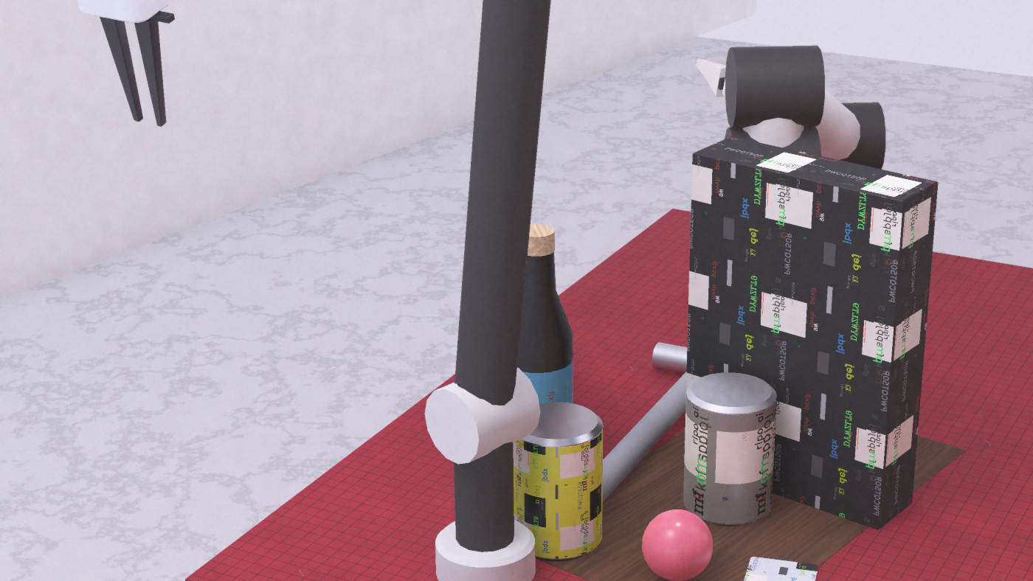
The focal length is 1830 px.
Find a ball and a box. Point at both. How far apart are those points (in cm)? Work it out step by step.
Ball: at (677, 545), depth ≈ 141.2 cm
Box: at (817, 313), depth ≈ 148.4 cm
Gap across the image ≈ 21.4 cm
Depth gap = 148.4 - 141.2 = 7.2 cm
Distance = sqrt(gap across the image^2 + depth gap^2) = sqrt(21.4^2 + 7.2^2) = 22.6 cm
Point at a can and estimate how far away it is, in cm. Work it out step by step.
Pixel: (729, 448)
Edges: (725, 526), (732, 372)
Apparent span = sqrt((732 - 725)^2 + (526 - 372)^2) = 154 px
Physical span ≈ 12.7 cm
Depth = focal length * physical span / apparent span = 1830 * 12.7 / 154 = 150.9 cm
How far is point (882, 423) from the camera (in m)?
1.477
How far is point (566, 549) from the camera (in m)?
1.464
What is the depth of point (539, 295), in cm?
152.1
